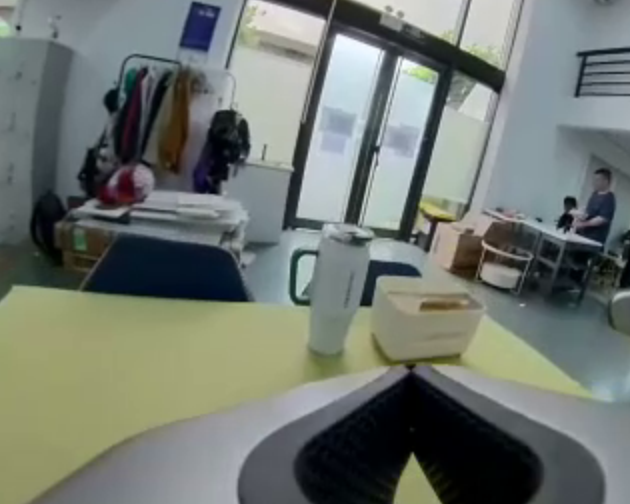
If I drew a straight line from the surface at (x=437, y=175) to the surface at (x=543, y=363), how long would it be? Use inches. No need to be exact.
138 inches.
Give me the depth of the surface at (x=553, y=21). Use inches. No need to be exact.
108 inches.
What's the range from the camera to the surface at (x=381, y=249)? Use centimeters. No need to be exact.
341 centimeters.
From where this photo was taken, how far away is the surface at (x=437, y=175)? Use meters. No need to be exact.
3.64 meters.
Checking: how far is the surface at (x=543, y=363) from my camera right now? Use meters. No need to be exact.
0.57 meters.
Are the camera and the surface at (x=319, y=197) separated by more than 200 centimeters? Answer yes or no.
Yes.
